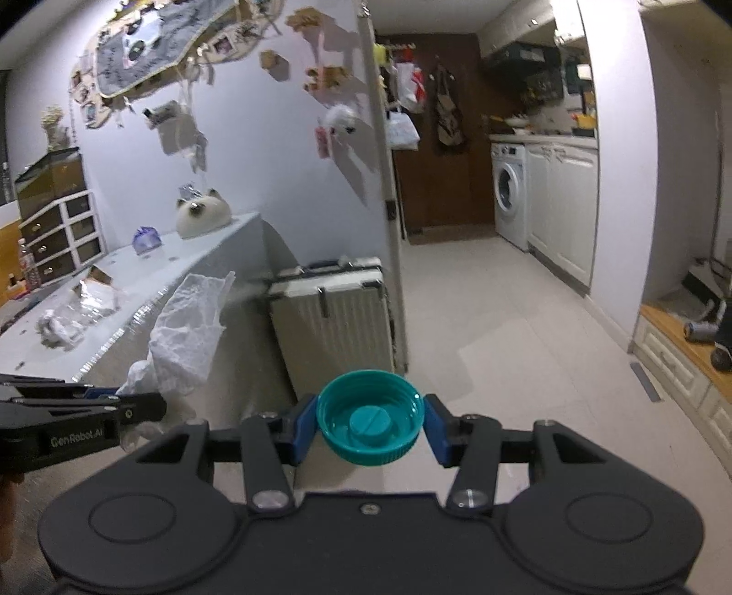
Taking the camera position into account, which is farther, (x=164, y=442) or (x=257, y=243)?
(x=257, y=243)

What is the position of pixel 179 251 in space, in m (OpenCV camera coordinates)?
(-0.492, -0.169, 0.753)

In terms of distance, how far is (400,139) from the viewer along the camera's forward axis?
2273 millimetres

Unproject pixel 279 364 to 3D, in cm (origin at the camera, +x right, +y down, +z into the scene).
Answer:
(-30.6, 15.1, 107.4)

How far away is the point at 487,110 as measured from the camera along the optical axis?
261.0 centimetres

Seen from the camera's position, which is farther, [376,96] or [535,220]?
[535,220]

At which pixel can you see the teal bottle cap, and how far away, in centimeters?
[371, 424], 13.4 centimeters

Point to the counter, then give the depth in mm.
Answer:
(151,275), 615 mm

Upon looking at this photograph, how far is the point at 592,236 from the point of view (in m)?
1.478

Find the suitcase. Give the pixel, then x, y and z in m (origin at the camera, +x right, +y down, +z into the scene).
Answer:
[334,321], at (-0.114, 0.009, 0.997)

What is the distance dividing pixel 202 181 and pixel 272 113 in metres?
0.336

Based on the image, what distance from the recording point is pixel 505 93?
2506 millimetres

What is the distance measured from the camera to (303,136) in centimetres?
94.7

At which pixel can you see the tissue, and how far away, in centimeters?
[188,334], 22.4 centimeters

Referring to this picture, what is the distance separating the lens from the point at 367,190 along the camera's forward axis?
40.84 inches

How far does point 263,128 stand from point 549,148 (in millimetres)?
1679

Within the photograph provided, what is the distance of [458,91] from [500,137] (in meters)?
0.651

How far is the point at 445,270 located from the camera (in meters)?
2.325

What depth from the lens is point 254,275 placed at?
928mm

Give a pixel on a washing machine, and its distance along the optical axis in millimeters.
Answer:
[510, 195], 2373 millimeters

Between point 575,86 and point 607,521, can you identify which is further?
point 575,86

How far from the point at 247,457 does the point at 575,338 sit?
169.1 centimetres
